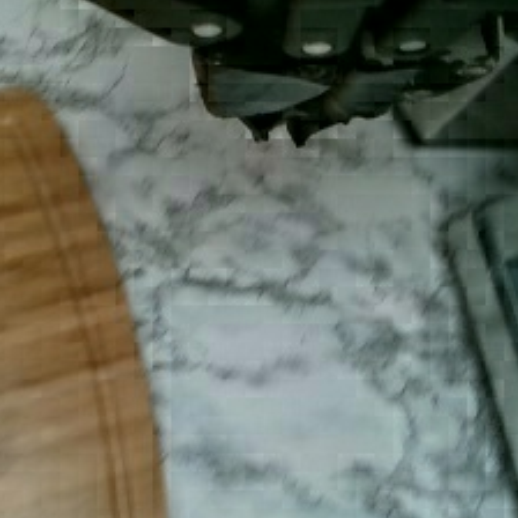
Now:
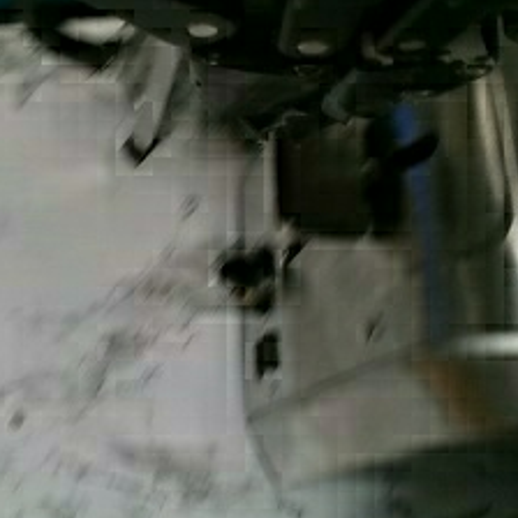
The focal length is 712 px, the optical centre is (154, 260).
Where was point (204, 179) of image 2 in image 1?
out of view
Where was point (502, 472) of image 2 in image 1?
out of view
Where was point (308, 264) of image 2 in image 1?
out of view
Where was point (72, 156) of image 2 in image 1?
out of view
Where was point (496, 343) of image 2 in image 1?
out of view
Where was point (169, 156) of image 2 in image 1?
out of view
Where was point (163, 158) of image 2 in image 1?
out of view
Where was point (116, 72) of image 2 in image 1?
out of view
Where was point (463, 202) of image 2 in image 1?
out of view
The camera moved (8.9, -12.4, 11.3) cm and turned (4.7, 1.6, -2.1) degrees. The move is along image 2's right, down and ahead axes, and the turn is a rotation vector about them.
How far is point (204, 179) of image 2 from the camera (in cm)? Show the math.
Same point in image 1: out of view, so can't triangulate
Estimated depth ≈ 37.2 cm
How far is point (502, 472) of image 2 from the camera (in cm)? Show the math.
Same point in image 1: out of view, so can't triangulate
Estimated depth ≈ 34.8 cm
